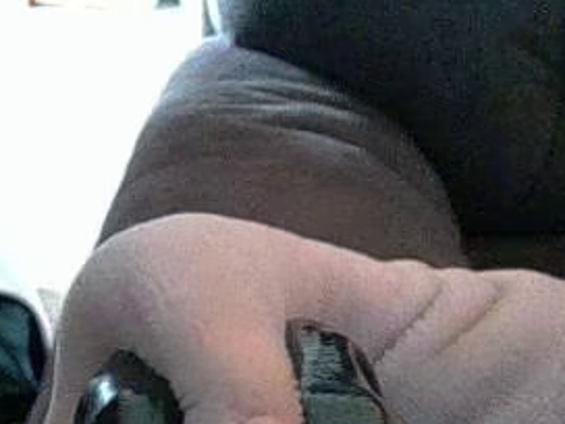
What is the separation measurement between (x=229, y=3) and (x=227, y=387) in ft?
2.415

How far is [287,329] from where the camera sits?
0.304ft

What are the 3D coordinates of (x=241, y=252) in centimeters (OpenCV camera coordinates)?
(-0.5, 0.5, 10.1)

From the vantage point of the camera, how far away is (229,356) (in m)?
0.075

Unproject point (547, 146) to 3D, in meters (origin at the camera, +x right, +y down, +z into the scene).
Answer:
(0.220, -0.053, 0.763)

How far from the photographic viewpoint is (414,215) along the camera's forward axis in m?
0.613

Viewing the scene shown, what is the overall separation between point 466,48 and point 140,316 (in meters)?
0.686

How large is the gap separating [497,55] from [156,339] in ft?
2.292

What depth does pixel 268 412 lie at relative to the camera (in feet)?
0.229

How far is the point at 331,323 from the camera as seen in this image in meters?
0.109

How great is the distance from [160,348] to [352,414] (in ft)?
0.065

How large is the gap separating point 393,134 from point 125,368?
65.8 centimetres

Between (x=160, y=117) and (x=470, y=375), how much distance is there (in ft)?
1.928

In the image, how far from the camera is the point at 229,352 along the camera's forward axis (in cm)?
7.6

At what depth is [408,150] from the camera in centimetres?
72.1

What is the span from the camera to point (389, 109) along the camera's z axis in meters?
0.749

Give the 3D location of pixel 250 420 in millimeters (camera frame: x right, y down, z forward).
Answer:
(-3, 17, 68)

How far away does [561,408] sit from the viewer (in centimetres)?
10.5
